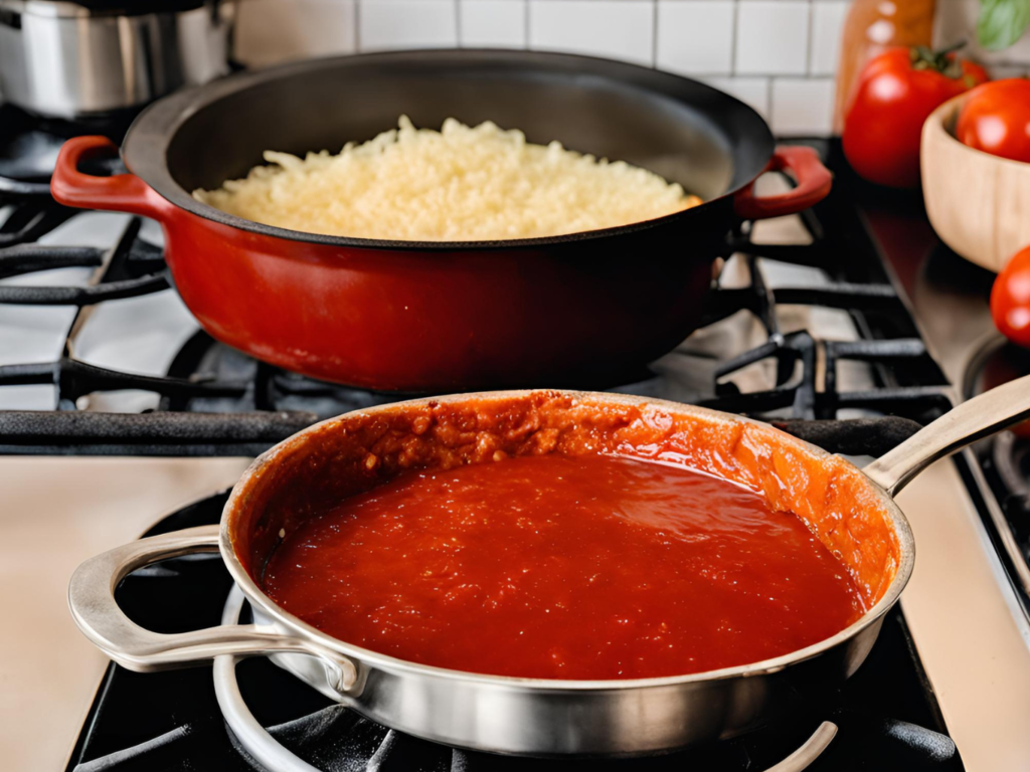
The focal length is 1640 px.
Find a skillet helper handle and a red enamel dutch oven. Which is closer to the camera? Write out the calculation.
Skillet helper handle: at (175, 645), depth: about 51.0 cm
Red enamel dutch oven: at (447, 285), depth: about 68.9 cm
Comparison: 51.0 < 68.9
Closer to the camera: skillet helper handle
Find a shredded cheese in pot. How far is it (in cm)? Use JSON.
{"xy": [445, 189], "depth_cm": 82.2}
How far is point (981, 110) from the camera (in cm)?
91.0
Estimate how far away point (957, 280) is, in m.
0.924
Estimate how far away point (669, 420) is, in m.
0.641
